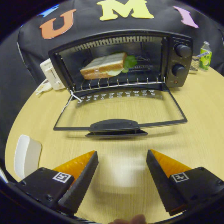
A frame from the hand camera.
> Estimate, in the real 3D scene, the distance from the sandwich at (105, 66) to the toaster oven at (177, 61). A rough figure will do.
17cm.
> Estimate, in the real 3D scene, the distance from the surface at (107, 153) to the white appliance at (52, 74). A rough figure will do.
35cm.
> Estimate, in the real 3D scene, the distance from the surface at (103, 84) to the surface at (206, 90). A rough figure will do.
36cm.
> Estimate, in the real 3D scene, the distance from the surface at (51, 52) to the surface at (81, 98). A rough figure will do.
17cm.
